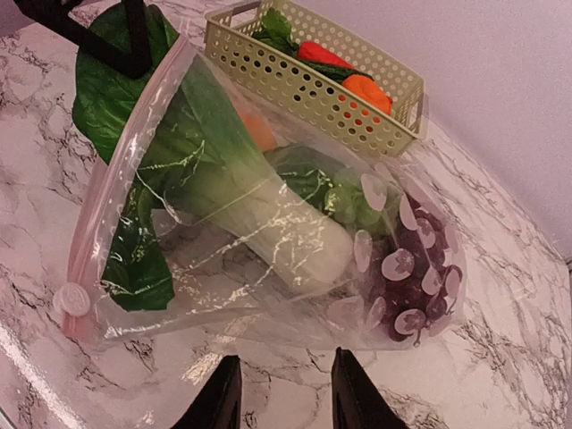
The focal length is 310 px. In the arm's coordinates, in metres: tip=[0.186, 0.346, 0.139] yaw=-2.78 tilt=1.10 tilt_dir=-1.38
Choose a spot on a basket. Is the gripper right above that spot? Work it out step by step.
Basket: pixel (271, 73)
Going straight down, the gripper lands at: (224, 382)
Offset right in the image: about 0.014 m
Offset up in the image: about 0.308 m
Image right, in the arm's axes = (cos(yaw), sin(yaw)) = (cos(-2.78), sin(-2.78)) = (-0.935, -0.354)
Image up, in the arm's axes = (-sin(yaw), cos(yaw)) = (0.354, -0.935)
Move = offset right * image right + offset up * image up = 0.014 * (-0.935, -0.354) + 0.308 * (0.354, -0.935) = (0.096, -0.293) m
Goal = tip + move = (0.186, 0.346) + (0.096, -0.293) = (0.282, 0.053) m
Distance to move = sqrt(0.096^2 + (-0.293)^2) = 0.308 m
Lined up (within 0.02 m)? 0.308 >= 0.02, so no
